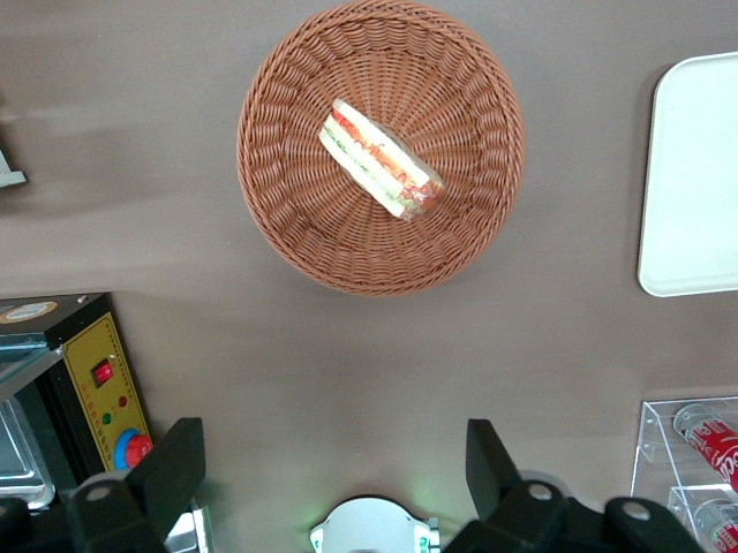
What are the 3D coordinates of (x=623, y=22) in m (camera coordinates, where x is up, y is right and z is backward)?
(0.265, 0.255, -0.452)

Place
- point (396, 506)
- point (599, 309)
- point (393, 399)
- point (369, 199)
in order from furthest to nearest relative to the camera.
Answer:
point (396, 506), point (393, 399), point (599, 309), point (369, 199)

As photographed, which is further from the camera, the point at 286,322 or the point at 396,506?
the point at 396,506

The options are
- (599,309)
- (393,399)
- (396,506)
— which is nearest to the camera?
(599,309)

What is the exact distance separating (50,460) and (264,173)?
398mm

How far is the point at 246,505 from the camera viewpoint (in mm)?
703

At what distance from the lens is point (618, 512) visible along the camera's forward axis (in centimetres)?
9.5

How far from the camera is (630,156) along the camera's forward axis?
498 mm

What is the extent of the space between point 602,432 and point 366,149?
0.519m

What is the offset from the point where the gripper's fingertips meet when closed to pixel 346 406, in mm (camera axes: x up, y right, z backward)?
(-122, -24, -466)

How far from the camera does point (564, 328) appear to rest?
57.6 centimetres

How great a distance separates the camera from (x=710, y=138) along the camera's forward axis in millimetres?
488

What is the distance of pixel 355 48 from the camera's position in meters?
0.454

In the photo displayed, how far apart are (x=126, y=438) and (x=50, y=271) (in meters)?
0.239

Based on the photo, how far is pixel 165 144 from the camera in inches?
20.11

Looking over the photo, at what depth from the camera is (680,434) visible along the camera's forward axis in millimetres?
620

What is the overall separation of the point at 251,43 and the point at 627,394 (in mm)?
641

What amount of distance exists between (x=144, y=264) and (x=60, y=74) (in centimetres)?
22.6

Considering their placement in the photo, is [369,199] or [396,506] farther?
[396,506]

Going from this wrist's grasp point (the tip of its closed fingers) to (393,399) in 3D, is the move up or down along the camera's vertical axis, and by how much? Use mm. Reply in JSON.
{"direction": "down", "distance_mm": 110}

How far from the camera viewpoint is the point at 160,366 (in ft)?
2.028

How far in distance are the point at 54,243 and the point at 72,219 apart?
0.043 m

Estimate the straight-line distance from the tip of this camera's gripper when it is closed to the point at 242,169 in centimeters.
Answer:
36.9

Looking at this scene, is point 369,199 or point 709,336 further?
point 709,336

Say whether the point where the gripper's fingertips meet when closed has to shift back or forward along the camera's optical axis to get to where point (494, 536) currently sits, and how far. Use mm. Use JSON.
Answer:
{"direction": "back", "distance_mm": 80}

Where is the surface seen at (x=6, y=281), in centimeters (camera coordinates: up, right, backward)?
(0.1, -47.7, -58.0)

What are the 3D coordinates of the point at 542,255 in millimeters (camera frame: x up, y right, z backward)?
(33, 207, -542)
